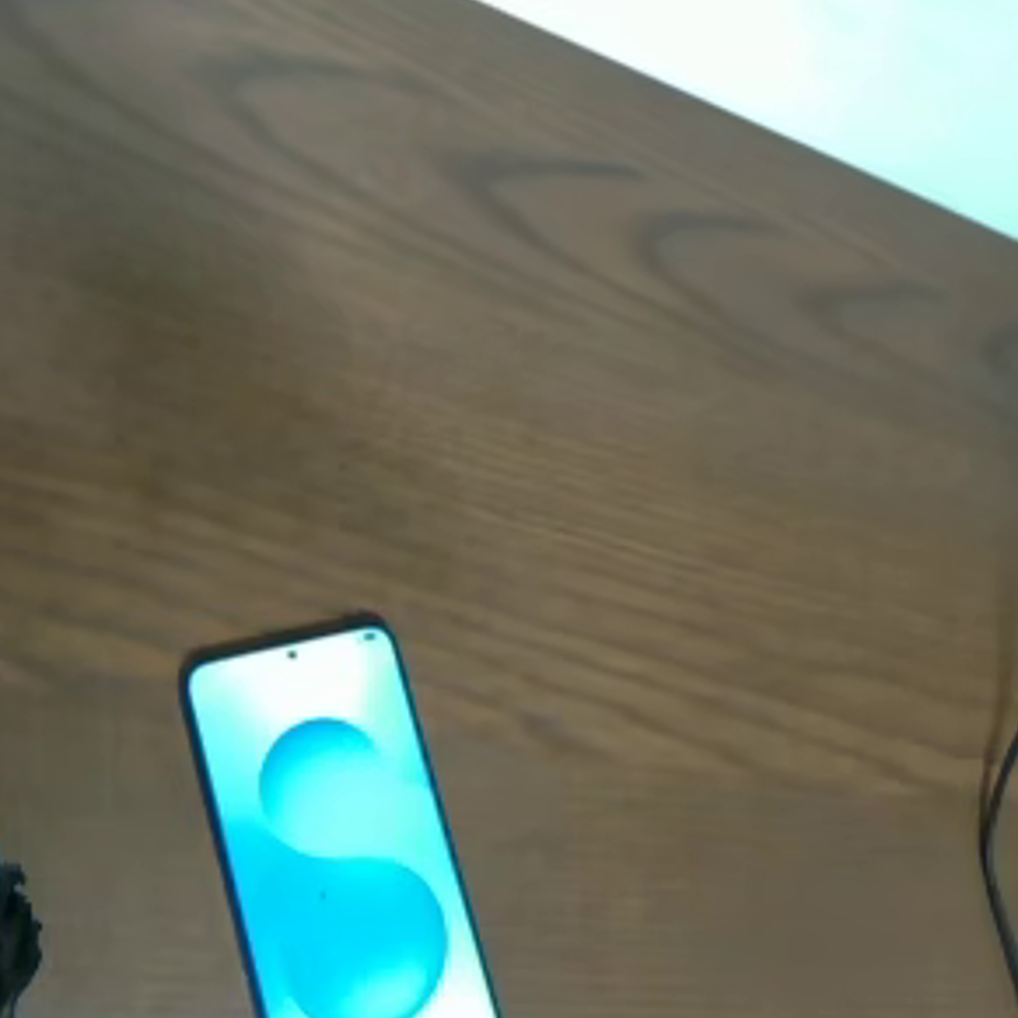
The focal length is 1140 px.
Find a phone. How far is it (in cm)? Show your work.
Position in the image: (348, 904)
Opposite edges: (233, 906), (453, 851)
Apparent size = sqrt((453 - 233)**2 + (906 - 851)**2) = 227 px
Actual size ~ 7.4 cm
Depth = focal length * actual size / apparent size = 1140 * 7.4 / 227 = 37.2 cm
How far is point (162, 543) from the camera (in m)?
0.385
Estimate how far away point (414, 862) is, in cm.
38.1
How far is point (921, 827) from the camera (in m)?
0.510
